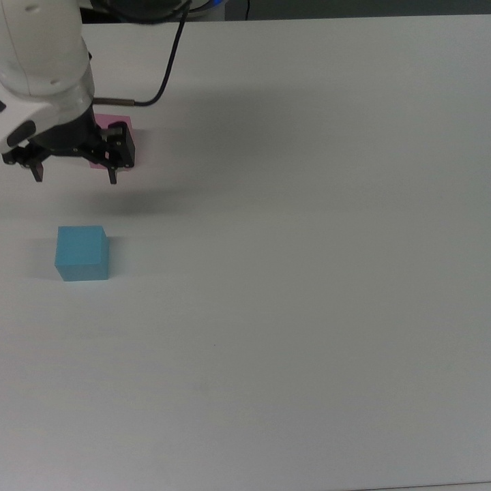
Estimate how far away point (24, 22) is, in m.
0.479
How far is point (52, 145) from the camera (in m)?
0.647
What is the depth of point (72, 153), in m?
0.692
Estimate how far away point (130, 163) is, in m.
0.728
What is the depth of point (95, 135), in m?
0.681
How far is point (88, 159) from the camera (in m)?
0.709
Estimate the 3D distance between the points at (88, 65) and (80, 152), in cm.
13.4
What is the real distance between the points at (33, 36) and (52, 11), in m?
0.026
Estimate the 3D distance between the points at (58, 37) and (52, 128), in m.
0.130
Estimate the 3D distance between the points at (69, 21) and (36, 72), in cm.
5.8
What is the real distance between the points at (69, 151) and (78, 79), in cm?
15.2
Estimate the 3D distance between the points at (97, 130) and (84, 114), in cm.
6.4
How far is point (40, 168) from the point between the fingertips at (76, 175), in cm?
4.5
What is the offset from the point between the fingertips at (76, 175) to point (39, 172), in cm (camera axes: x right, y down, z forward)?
-4.2, -0.1, -1.9
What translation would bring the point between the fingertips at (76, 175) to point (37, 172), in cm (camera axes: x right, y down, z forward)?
-4.2, -0.1, -2.5
